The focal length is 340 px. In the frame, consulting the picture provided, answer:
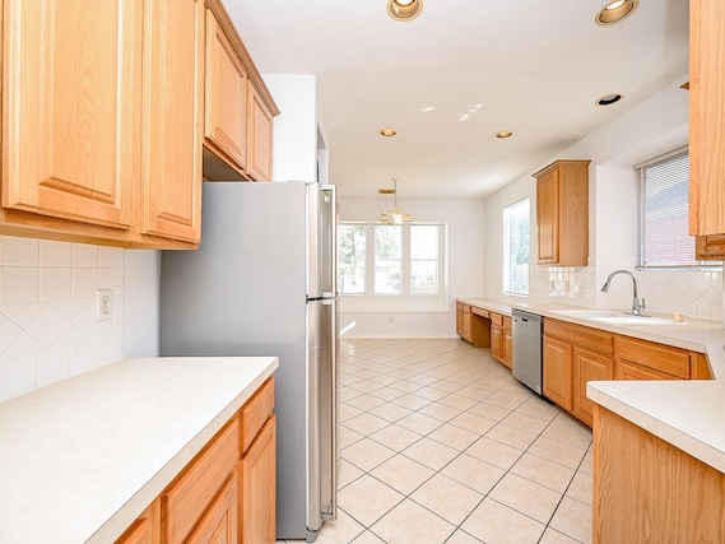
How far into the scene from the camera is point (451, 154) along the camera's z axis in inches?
154

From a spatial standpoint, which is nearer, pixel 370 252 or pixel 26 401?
pixel 26 401

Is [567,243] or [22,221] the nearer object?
[22,221]

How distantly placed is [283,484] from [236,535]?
0.51 m

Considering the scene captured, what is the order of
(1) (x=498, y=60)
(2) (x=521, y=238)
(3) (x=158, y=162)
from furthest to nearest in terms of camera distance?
(2) (x=521, y=238) → (1) (x=498, y=60) → (3) (x=158, y=162)

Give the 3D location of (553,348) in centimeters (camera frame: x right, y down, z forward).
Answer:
(169, 67, 293)

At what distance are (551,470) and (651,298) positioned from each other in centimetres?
183

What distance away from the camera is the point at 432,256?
21.2 ft

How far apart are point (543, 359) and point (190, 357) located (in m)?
2.94

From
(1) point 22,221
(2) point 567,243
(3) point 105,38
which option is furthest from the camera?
(2) point 567,243

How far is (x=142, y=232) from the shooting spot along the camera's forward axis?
102cm

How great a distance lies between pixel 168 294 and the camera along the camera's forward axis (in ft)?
5.03

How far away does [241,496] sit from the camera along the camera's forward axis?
42.6 inches

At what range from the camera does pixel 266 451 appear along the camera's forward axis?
51.9 inches

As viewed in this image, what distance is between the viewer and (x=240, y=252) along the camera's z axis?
154cm

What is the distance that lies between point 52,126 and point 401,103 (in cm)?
245

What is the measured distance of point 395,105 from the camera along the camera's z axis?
2745mm

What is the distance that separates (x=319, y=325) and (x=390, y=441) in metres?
1.39

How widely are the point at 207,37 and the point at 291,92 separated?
1019 millimetres

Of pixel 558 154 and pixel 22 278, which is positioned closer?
pixel 22 278

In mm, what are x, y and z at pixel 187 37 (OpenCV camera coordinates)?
(-621, -840, 1244)

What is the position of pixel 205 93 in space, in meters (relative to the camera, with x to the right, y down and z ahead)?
(-0.62, -0.71, 1.38)

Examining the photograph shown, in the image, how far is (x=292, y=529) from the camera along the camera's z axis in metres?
1.55
